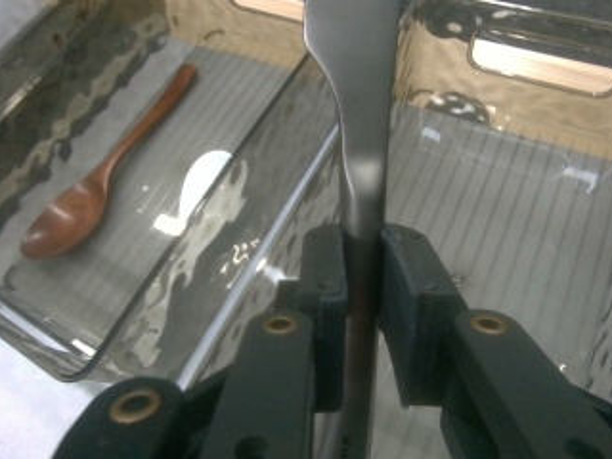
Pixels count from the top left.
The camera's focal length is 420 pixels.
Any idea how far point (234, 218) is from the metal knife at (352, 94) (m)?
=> 0.141 m
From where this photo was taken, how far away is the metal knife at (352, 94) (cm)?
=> 9.1 cm
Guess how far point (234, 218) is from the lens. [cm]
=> 22.2 cm
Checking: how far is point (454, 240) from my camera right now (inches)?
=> 9.6 in
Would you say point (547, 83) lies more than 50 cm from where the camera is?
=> No
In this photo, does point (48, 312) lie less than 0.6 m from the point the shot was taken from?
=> Yes
